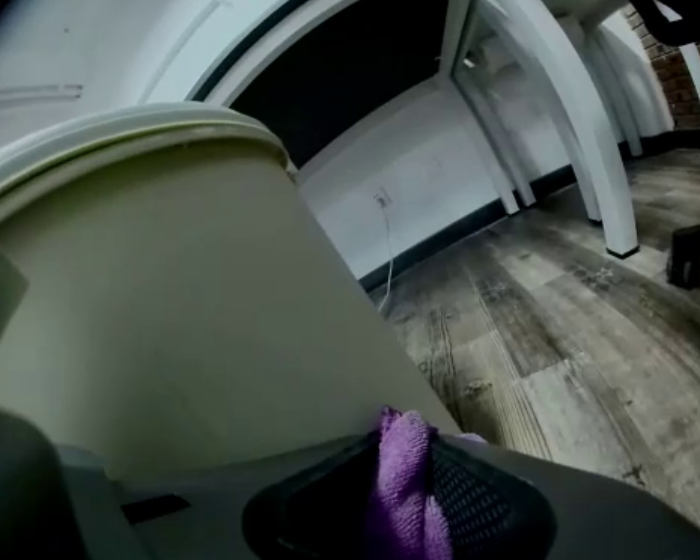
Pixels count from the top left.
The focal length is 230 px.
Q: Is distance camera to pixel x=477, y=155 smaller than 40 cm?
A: no
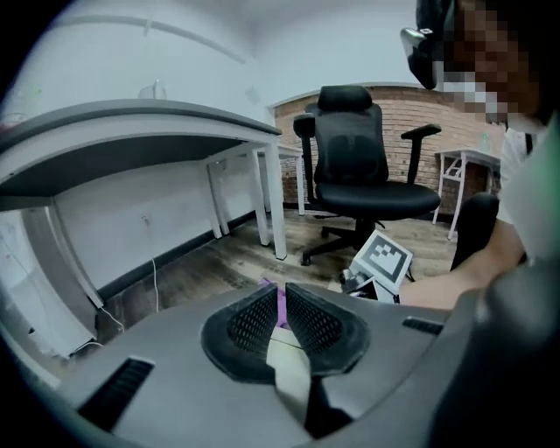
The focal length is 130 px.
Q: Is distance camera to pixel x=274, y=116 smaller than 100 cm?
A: no
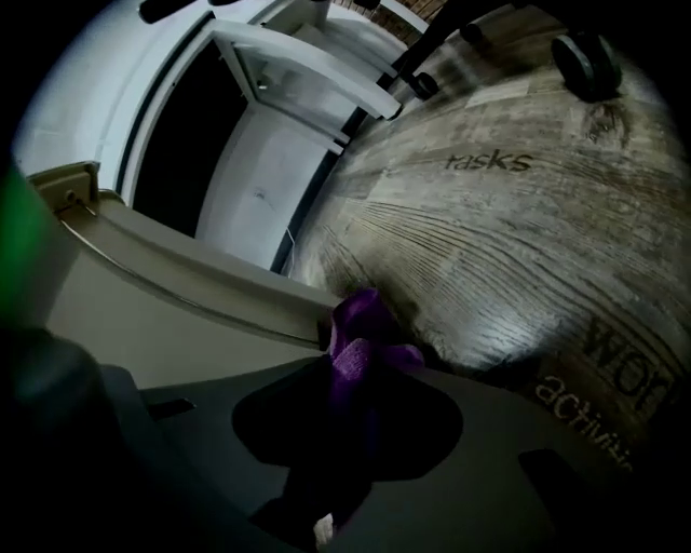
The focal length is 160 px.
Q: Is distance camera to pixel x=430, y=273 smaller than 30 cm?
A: yes
